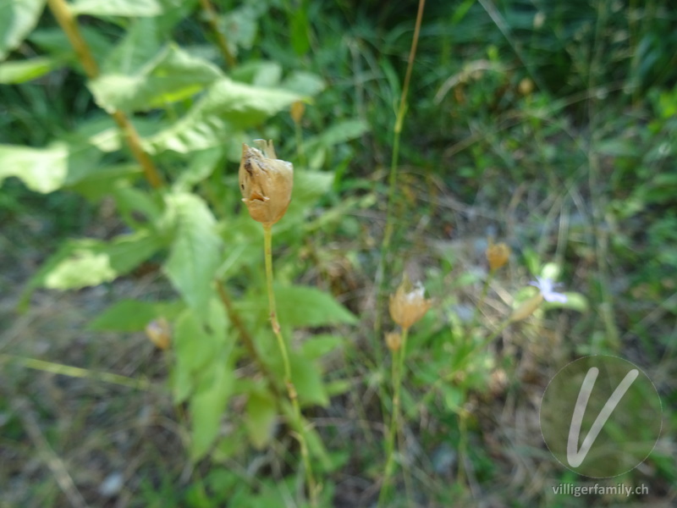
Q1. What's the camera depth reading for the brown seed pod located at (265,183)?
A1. 11.9 cm

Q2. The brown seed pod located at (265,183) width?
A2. 0.9 cm

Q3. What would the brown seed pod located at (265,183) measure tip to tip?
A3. 1.5 cm

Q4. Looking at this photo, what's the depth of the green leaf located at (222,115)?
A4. 18.9 cm

